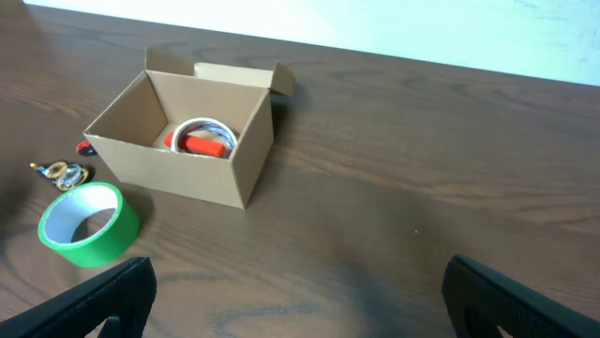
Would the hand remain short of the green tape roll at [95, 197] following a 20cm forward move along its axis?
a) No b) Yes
b
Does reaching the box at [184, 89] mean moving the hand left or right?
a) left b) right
a
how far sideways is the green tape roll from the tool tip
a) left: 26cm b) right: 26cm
a
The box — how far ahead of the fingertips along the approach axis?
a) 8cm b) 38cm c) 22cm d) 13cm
b
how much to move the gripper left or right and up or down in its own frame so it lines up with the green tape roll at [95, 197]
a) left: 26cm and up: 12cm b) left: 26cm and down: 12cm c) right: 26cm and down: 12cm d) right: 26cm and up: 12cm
b
